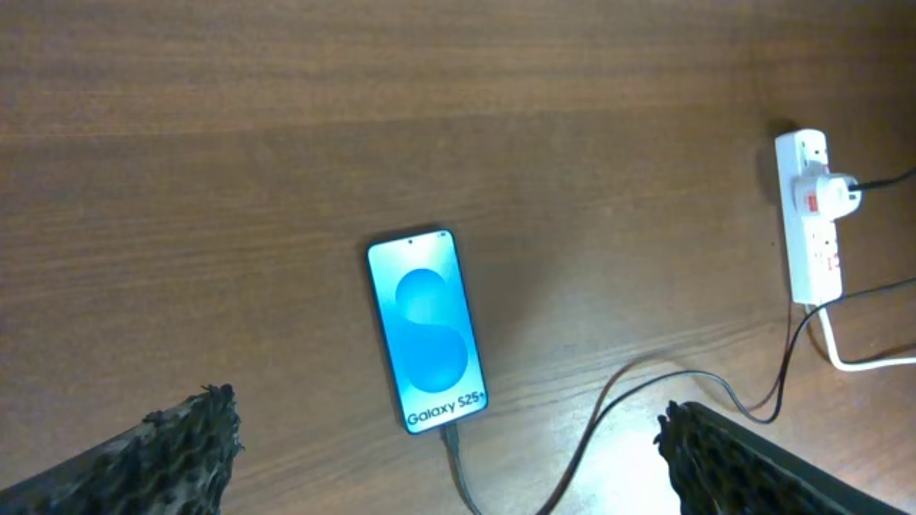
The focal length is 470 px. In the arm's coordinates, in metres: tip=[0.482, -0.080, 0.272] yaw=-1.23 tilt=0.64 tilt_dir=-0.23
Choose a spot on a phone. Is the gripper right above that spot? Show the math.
Phone: at (415, 269)
Where the gripper would land: (321, 324)
Offset right in the picture ≈ 0.072 m
Offset up in the picture ≈ 0.044 m
Picture right, in the arm's axes = (cos(yaw), sin(yaw)) = (cos(-1.23), sin(-1.23)) = (0.334, -0.942)
Picture up, in the arm's axes = (-sin(yaw), cos(yaw)) = (0.942, 0.334)
Move = offset right × picture right + offset up × picture up = 0.072 × (0.334, -0.942) + 0.044 × (0.942, 0.334) = (0.065, -0.053) m
Target = tip + move = (0.482, -0.080) + (0.065, -0.053) = (0.547, -0.133) m
Distance to move = √(0.065² + (-0.053)²) = 0.084 m
Lined up (within 0.02 m)? 0.084 ≥ 0.02, so no
